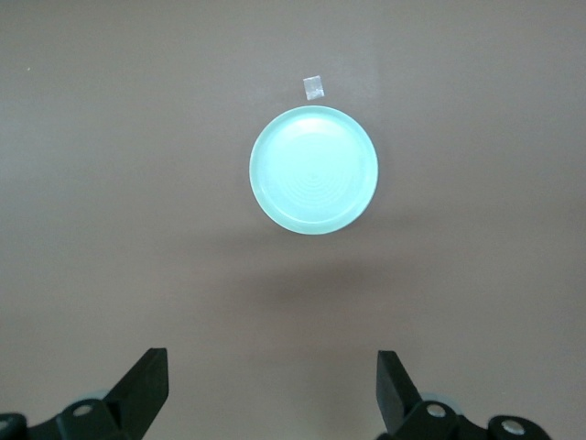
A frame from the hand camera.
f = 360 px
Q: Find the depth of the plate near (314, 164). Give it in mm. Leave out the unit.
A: 524
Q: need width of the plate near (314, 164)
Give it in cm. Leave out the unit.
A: 18.9
